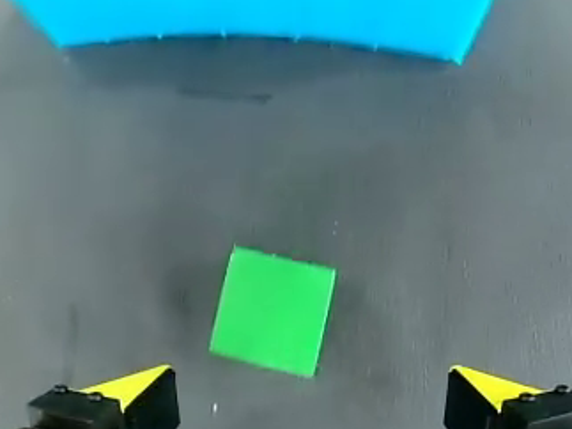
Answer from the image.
[INFO] the green cube est. width (millimeters): 29
